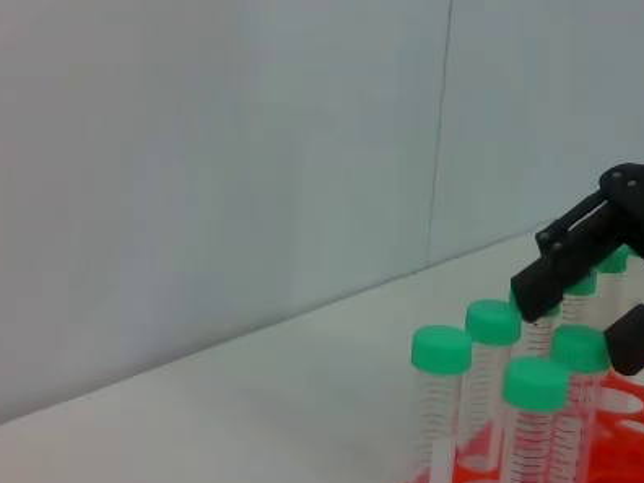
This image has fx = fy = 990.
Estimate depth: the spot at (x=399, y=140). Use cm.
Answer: 67.7 centimetres
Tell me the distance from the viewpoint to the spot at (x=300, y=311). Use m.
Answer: 0.648 metres
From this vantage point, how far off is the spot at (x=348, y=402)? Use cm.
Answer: 54.0 centimetres
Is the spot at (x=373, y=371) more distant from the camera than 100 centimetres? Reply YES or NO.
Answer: NO
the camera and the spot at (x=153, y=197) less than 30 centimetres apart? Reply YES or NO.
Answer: NO
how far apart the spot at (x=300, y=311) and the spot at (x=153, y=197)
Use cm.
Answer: 15.4 centimetres
